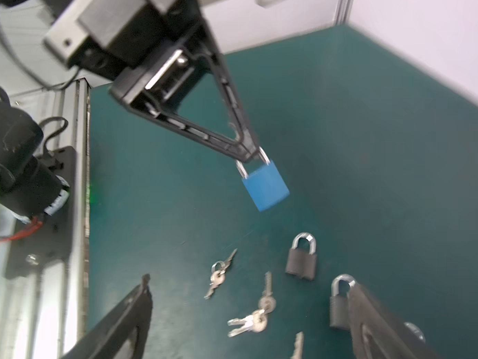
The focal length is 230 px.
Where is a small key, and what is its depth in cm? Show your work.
Pixel: (254, 323)
Endpoints: (233, 325), (266, 319)
Apparent size = √((266 − 233)² + (325 − 319)²) = 34 px
Actual size ≈ 3.7 cm
Depth = focal length × actual size ÷ apparent size = 230 × 3.7 ÷ 34 = 25.0 cm
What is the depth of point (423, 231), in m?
0.306
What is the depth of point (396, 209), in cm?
32.5
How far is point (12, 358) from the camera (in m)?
0.236
